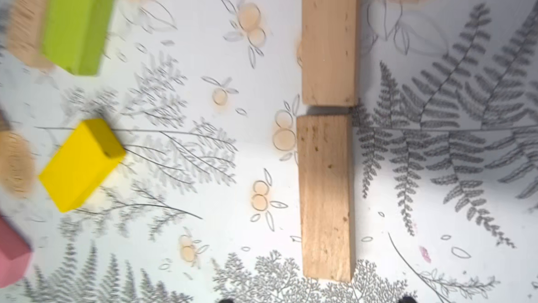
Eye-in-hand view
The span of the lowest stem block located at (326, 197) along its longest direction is 7.5 cm.
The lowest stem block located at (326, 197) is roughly 2.5 cm across.
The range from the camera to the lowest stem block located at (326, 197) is 14.5 cm.
